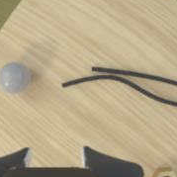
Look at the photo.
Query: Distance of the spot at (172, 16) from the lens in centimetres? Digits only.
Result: 25.9
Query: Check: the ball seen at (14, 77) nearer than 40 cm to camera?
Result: yes
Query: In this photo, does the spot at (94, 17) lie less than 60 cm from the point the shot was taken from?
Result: yes
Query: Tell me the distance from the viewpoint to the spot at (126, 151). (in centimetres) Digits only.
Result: 26.0
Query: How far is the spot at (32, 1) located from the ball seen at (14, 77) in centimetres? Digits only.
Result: 12.3
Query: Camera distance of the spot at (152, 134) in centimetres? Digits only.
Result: 25.7
